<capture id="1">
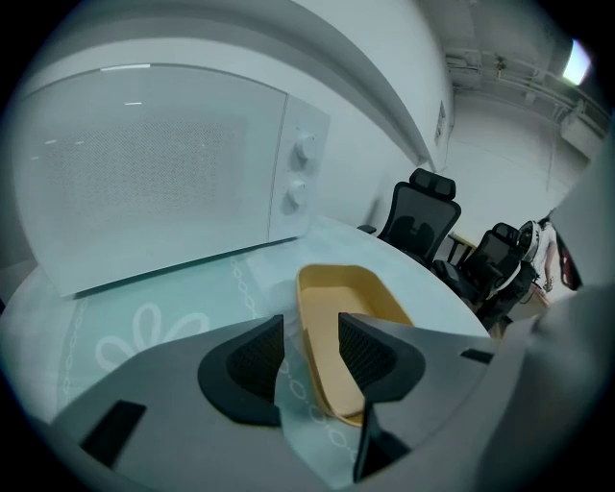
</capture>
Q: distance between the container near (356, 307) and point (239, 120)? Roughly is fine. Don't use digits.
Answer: two hundred seventy-six millimetres
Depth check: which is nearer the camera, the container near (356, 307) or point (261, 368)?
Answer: point (261, 368)
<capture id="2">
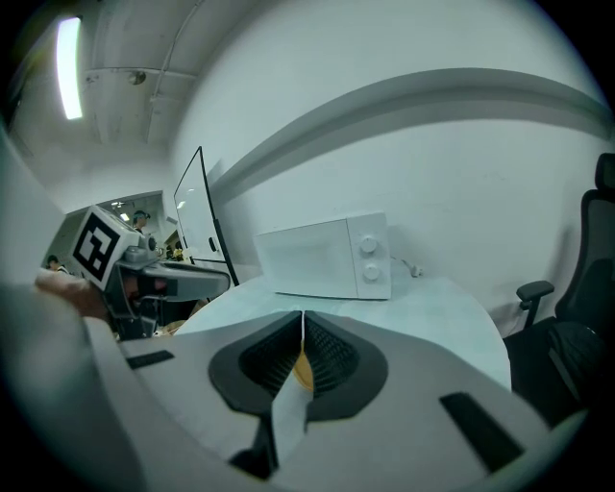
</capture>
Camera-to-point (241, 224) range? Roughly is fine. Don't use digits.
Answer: one thousand two hundred nineteen millimetres
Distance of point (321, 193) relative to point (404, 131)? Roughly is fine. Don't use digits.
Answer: four hundred ninety-four millimetres
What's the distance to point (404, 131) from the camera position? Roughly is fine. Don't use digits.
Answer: four hundred fifty-six millimetres
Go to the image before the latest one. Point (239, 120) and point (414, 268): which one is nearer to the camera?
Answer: point (239, 120)
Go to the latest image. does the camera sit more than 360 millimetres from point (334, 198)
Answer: yes
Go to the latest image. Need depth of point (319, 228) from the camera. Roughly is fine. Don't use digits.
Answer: three hundred ninety-three millimetres
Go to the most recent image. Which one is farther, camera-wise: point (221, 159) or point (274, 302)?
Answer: point (221, 159)
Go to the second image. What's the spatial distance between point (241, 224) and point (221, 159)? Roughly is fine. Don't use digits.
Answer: five hundred fifty-seven millimetres
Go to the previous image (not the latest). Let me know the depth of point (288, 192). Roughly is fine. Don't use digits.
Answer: two hundred twenty-eight millimetres
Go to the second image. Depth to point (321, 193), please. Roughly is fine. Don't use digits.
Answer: seven hundred fifty millimetres
